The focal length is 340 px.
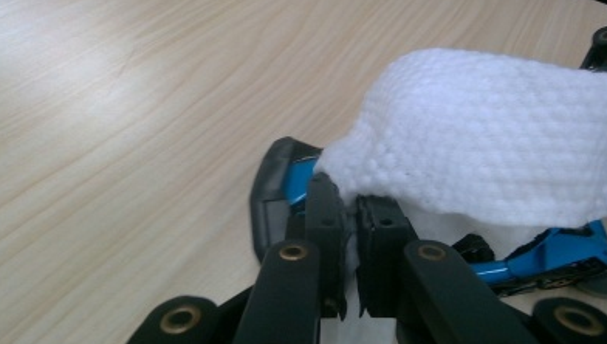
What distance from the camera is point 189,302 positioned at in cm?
6.0

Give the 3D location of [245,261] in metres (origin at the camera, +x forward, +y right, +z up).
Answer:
(0.138, -0.024, -0.037)

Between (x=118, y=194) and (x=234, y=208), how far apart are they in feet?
0.171

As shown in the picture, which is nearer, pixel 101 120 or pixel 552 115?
pixel 552 115

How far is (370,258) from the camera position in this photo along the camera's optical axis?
7.6cm

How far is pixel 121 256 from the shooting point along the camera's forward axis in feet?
0.445

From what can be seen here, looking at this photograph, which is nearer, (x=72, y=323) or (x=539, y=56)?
(x=72, y=323)

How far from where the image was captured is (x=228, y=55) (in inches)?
8.32

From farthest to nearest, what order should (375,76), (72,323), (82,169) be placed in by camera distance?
(375,76) → (82,169) → (72,323)

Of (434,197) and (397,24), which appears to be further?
(397,24)

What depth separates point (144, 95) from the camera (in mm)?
187

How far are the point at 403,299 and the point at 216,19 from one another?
0.221 metres

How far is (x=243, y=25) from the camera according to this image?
23.0cm

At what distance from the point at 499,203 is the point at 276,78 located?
0.147 m

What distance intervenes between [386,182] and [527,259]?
0.074 meters

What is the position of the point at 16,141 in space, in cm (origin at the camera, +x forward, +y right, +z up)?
(16.3, -13.7, 1.4)

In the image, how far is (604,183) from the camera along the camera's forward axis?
8.8 cm

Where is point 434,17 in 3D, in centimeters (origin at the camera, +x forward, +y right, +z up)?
(25.4, 10.0, 11.7)

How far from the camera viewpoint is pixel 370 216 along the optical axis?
0.268ft

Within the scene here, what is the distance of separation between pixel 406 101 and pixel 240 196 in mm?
89

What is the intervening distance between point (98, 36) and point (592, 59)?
271 millimetres

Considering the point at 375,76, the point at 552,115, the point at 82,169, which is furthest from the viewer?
the point at 375,76

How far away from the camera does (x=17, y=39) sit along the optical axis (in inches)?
8.08
